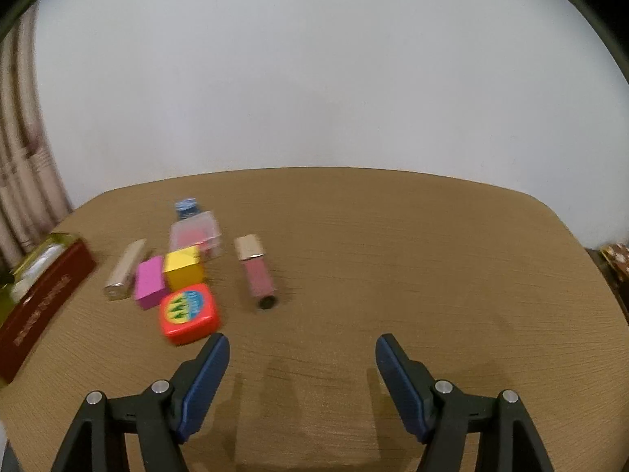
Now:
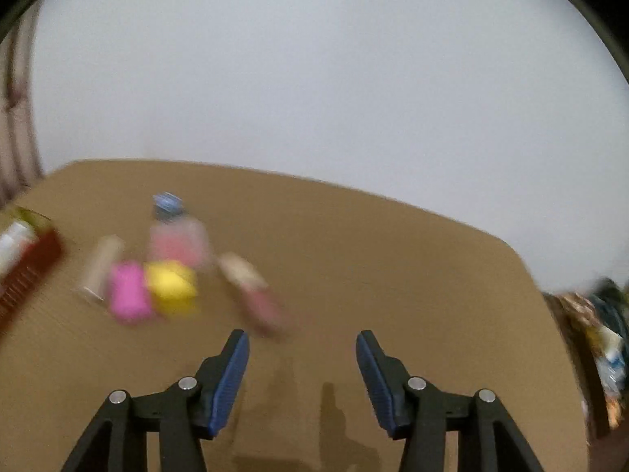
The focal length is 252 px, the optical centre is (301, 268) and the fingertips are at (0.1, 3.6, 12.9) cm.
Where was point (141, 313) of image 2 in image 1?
[161, 295]
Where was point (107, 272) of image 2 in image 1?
[132, 269]
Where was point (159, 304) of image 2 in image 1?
[176, 284]
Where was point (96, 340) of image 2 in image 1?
[121, 324]
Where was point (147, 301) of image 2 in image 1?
[167, 284]
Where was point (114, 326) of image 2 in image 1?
[137, 312]
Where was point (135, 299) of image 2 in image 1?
[156, 284]
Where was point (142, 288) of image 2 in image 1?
[162, 274]
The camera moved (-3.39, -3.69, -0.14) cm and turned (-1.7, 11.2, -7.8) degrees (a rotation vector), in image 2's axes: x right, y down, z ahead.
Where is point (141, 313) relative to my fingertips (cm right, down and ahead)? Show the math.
In image 1: (161, 295)
Lens distortion: too large to triangulate
Depth ≈ 16.9 cm
Right of the camera ≈ -12.7 cm
Down from the camera ≈ 3.6 cm
Offset = (right, down, depth) − fingertips = (-12.7, 3.6, 16.9) − (0.1, 3.6, 12.9) = (-12.8, 0.0, 4.0) cm
Between the fingers? no
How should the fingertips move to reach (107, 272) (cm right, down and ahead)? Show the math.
In image 1: (132, 269)
Lens distortion: too large to triangulate
Depth ≈ 18.5 cm
Right of the camera ≈ -18.2 cm
Down from the camera ≈ 0.4 cm
Offset = (right, down, depth) − fingertips = (-18.2, 0.4, 18.5) − (0.1, 3.6, 12.9) = (-18.3, -3.2, 5.6) cm
Between the fingers? no
